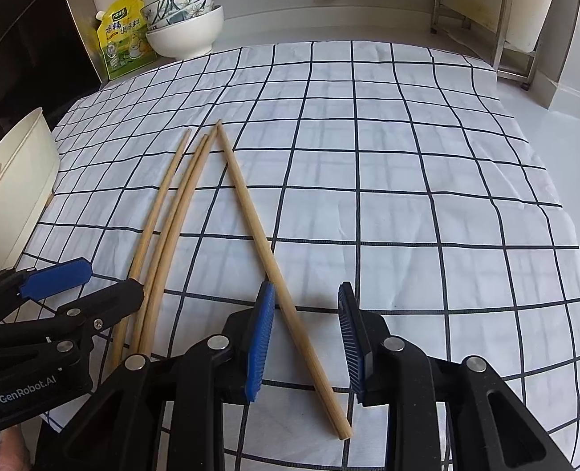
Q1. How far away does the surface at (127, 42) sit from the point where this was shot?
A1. Around 14.8 inches.

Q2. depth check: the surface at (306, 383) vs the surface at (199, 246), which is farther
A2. It's the surface at (199, 246).

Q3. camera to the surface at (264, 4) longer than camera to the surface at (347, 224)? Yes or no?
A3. Yes

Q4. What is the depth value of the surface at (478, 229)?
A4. Its depth is about 5.5 inches.

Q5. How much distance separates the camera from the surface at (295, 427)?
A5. It's roughly 4.0 inches from the lens.

